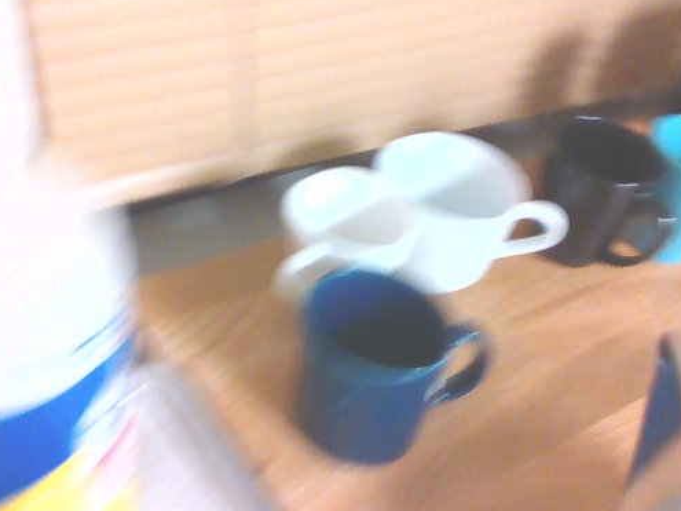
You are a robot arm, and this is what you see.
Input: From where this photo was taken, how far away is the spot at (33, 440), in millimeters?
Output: 305
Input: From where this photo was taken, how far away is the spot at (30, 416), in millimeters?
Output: 296
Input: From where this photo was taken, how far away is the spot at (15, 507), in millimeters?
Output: 325
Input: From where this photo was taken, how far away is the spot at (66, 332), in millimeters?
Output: 284
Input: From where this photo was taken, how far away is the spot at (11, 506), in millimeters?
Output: 323
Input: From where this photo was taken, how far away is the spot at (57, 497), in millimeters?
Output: 334
